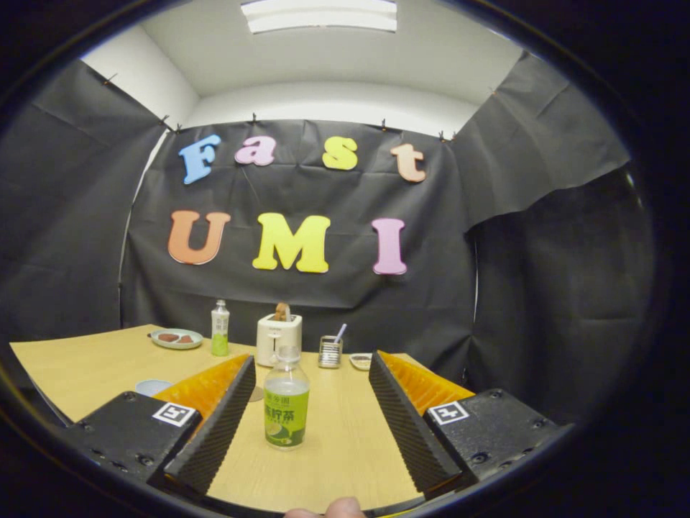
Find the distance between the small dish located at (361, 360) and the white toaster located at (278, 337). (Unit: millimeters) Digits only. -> 292
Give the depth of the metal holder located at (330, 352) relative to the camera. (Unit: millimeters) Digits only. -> 676
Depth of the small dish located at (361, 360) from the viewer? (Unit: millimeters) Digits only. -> 695
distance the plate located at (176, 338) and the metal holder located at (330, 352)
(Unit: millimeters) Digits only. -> 552
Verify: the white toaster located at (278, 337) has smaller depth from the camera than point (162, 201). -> Yep.
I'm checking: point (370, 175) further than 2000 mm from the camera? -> Nope.
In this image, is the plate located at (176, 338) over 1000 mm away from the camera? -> Nope.
